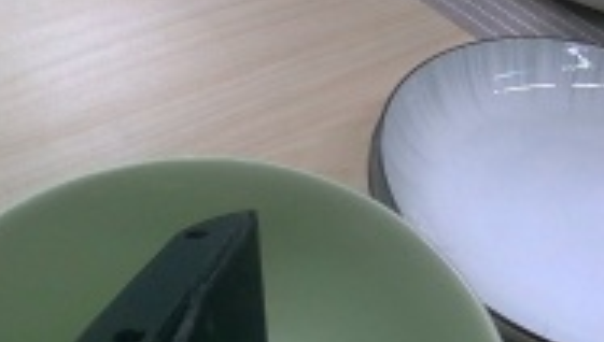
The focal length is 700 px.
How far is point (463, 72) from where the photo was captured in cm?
30.4

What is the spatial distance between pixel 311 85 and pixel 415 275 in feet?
0.630

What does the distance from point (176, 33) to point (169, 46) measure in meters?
0.013

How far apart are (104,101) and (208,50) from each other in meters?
0.060

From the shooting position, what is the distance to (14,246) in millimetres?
158

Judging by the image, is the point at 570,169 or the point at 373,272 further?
the point at 570,169

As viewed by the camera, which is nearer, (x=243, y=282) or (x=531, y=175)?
(x=243, y=282)

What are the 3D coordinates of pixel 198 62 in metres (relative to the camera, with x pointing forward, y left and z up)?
(0.351, 0.048, 0.051)

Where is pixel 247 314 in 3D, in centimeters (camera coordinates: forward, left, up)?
(9.4, 0.7, -1.9)

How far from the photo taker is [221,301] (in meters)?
0.085

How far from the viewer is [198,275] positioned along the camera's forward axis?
8.4 cm

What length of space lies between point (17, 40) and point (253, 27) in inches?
4.31

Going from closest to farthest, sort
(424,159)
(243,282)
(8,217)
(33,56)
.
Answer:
(243,282), (8,217), (424,159), (33,56)

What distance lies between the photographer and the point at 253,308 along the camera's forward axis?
0.319 feet

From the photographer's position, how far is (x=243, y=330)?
9.3 cm

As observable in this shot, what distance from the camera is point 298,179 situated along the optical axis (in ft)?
0.570

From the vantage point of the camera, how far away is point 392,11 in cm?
40.0

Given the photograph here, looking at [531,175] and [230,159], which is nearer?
[230,159]

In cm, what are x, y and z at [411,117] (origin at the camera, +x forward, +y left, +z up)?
(28.2, -4.5, 2.1)

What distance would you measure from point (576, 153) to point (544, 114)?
24mm

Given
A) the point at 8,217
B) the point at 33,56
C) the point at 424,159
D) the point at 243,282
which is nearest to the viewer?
the point at 243,282

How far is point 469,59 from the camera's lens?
0.306 m

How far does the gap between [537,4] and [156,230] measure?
322mm
